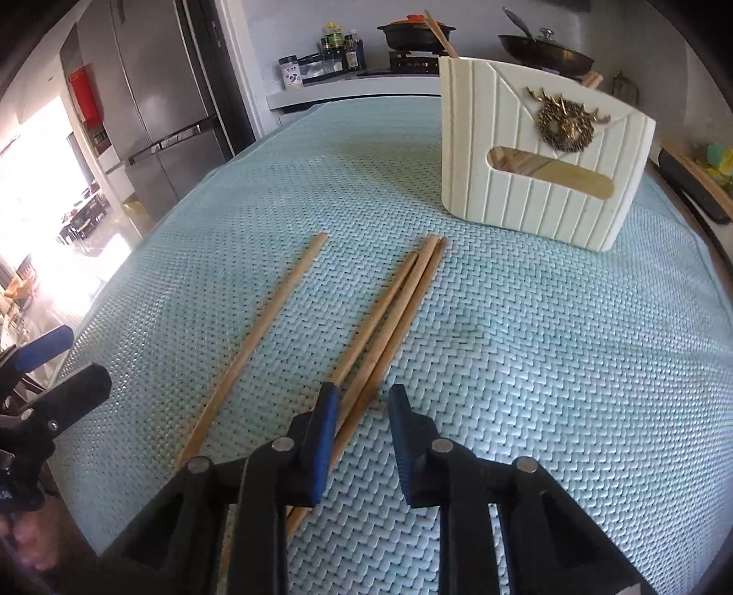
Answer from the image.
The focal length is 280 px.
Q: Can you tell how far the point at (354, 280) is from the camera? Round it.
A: 18 centimeters
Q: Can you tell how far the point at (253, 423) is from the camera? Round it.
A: 13 centimeters
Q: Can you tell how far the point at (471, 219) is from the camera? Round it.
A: 19 centimeters
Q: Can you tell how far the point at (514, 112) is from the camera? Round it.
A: 12 centimeters
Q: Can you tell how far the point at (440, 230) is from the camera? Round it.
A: 20 centimeters
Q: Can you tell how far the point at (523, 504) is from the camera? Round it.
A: 5 centimeters
